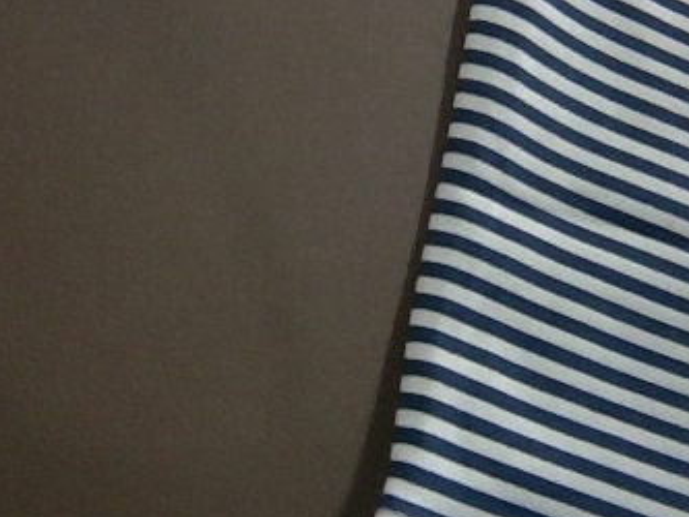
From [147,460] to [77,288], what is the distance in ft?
0.110

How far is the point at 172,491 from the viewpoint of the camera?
0.573 ft

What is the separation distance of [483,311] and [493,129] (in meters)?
0.037

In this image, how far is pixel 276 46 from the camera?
190 mm

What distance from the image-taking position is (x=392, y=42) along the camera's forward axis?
0.194 m

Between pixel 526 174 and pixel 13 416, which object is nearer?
pixel 13 416

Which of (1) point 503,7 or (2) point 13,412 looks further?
(1) point 503,7

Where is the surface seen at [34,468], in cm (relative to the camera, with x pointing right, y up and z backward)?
(-5.4, -3.7, -17.2)

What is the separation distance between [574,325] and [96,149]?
99mm

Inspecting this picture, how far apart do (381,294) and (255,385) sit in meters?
0.030

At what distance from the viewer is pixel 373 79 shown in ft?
0.631

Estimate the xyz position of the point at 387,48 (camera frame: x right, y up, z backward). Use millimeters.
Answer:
(9, 43, -194)

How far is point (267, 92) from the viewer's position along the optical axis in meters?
0.188

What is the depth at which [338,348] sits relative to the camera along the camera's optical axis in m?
0.184

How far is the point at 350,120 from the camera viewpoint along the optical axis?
190 millimetres

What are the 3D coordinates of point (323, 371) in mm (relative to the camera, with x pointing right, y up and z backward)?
(-4, -21, -183)

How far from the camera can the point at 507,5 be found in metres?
0.196

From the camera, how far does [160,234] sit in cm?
18.1

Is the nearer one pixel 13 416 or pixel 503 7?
pixel 13 416

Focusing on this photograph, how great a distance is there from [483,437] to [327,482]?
3.0cm

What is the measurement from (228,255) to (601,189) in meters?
0.077
